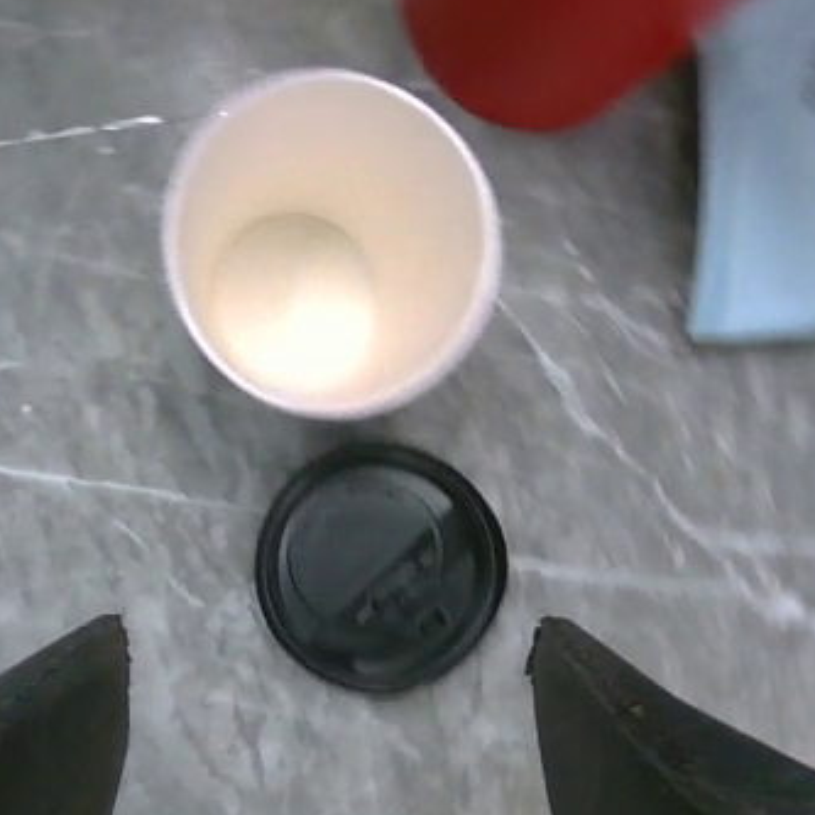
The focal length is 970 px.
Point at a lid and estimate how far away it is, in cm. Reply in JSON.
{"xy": [380, 547], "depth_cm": 36.5}
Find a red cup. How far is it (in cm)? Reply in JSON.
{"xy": [537, 33], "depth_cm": 30.0}
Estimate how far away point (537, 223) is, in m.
0.374
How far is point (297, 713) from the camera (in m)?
0.374
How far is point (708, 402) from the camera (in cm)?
39.3
